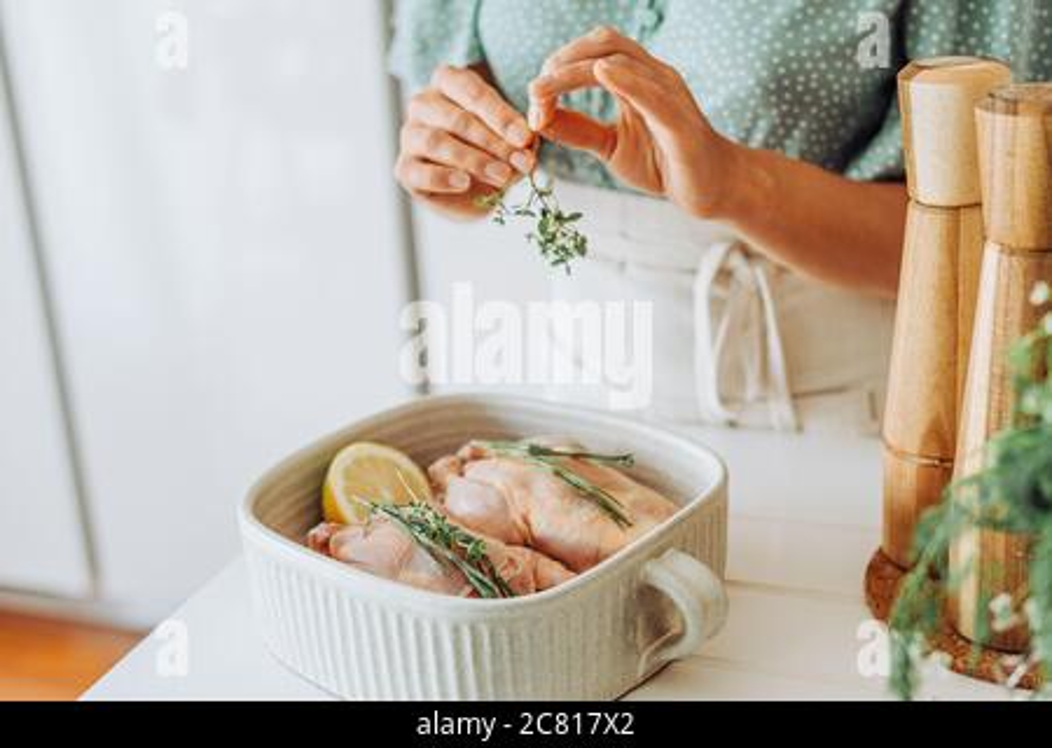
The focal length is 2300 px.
range to the wooden salt mill near <931, 300>	1.14 m.
more distant: the lemon slice or the point at <426, 15>	The point at <426, 15>.
the point at <980, 8> camera distance	1.35 m.
the white ceramic baking dish near <471, 629> z distance from camera	1.08 m.
the fresh herb sprig near <566, 473> distance from the point at <426, 15>	0.49 m.
